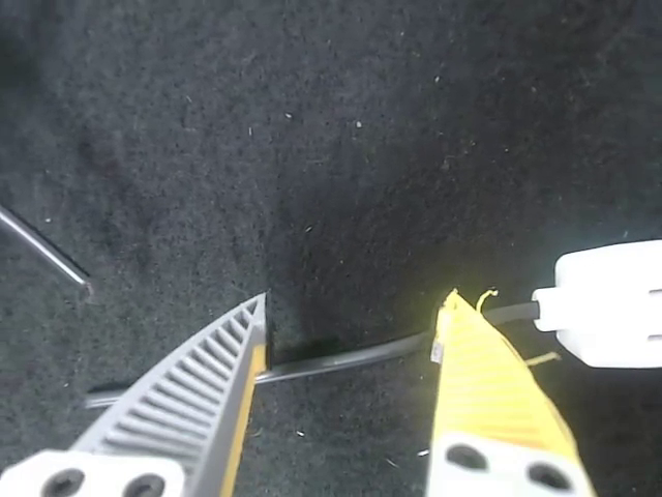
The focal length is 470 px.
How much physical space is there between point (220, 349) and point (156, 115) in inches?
2.75

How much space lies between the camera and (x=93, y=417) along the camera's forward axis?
0.474 ft

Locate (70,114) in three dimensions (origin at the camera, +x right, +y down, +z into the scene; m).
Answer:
(-0.069, -0.035, 0.132)

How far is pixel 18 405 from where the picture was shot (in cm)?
14.4

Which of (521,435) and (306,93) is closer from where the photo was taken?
(521,435)

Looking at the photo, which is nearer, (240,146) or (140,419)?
(140,419)

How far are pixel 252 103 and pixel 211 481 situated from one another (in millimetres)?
95

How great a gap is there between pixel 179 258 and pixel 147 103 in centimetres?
4.4

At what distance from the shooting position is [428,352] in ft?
0.458

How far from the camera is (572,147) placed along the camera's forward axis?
0.432 feet

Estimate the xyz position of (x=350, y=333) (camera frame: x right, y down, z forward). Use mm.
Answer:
(9, 27, 140)

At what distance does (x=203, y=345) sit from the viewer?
103 millimetres

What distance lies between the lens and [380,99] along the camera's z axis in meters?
0.130

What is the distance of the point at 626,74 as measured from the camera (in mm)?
129

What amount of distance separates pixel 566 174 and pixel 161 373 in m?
0.117

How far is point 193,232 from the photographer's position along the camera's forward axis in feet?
0.445

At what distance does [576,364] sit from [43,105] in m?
0.170

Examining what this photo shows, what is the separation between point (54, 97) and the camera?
13.1 cm

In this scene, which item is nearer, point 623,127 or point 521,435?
point 521,435

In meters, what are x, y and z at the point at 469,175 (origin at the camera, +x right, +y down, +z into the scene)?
(0.042, -0.019, 0.133)

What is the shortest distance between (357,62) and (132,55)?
0.062 m
